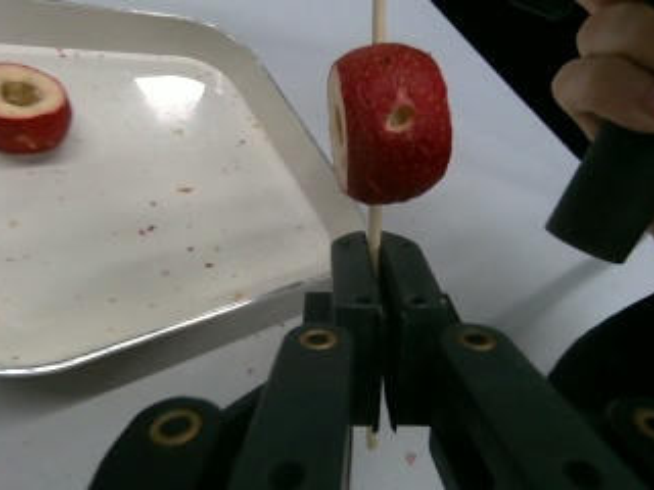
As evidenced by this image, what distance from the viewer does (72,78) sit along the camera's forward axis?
0.595ft

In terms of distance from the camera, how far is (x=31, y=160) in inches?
5.95

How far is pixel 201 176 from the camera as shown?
183 millimetres

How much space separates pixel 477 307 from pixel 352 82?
0.176 m

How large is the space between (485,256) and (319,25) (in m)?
0.207

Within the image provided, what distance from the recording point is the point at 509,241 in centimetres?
27.4

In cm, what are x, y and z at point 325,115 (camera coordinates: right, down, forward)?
(-0.1, -7.6, 25.9)

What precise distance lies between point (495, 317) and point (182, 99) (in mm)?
186

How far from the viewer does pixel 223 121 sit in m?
0.209

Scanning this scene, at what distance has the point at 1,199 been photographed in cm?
13.9

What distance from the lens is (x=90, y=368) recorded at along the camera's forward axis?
126 millimetres

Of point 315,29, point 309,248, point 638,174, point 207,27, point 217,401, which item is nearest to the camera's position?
point 638,174

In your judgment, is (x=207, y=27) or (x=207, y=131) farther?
(x=207, y=27)

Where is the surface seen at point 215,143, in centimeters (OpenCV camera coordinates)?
(-5.0, -4.5, 19.8)

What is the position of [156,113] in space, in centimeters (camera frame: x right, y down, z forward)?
(-7.4, -5.7, 19.2)

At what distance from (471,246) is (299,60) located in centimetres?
15.8

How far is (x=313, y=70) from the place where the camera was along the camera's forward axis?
28.3 centimetres

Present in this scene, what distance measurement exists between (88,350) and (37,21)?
0.140 meters

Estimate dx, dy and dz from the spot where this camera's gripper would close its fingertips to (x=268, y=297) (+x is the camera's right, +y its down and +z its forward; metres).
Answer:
(-0.028, 0.010, 0.033)

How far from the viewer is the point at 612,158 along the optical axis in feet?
0.390

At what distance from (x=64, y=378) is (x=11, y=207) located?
2.31 inches

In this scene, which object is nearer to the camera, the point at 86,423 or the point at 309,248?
the point at 86,423

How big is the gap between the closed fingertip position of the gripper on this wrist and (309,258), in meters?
0.074

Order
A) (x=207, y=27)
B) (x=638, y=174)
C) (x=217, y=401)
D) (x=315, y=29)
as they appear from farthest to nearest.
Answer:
(x=315, y=29) > (x=207, y=27) > (x=217, y=401) > (x=638, y=174)

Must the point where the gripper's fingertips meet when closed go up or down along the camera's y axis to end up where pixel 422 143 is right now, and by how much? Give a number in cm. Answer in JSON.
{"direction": "up", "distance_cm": 2.4}

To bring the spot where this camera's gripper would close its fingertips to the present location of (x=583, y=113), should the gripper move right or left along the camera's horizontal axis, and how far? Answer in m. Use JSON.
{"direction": "right", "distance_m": 0.065}

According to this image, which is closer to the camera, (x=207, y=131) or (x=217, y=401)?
(x=217, y=401)
